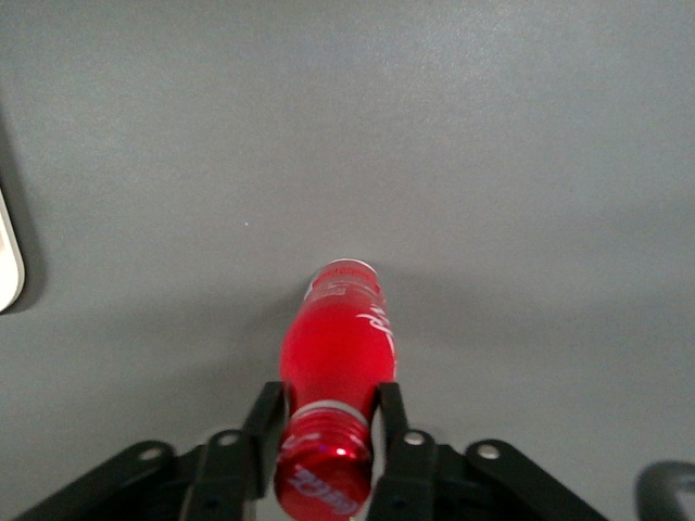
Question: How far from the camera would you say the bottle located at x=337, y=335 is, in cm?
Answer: Depth: 16.1 centimetres.

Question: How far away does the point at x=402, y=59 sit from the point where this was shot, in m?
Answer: Maybe 0.253 metres.

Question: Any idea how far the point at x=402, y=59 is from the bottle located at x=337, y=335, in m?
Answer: The distance is about 0.182 metres.

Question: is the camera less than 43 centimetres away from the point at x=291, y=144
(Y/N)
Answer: Y

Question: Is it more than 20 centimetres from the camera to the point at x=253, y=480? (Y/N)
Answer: N

